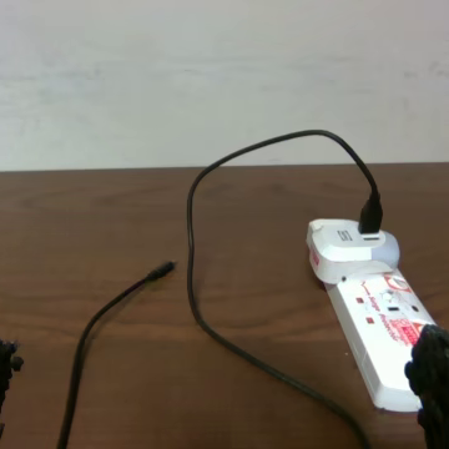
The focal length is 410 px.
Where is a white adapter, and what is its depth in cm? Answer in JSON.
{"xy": [383, 317], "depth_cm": 30.5}
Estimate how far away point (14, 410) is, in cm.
27.7
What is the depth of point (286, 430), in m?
0.257
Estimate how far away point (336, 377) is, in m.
0.289
